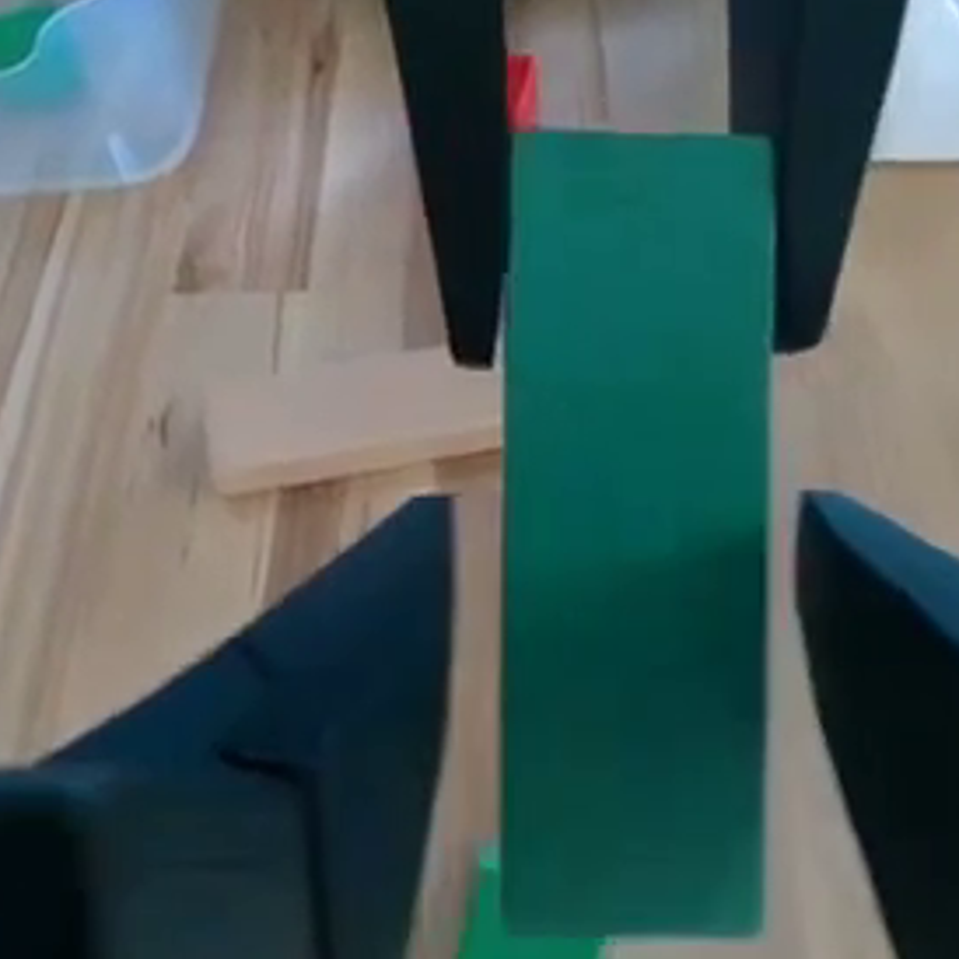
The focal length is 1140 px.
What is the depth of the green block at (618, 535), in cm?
10.0
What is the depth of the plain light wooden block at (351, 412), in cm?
33.6
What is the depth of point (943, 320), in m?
0.352
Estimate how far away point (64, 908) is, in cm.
3.7
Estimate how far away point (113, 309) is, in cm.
36.1
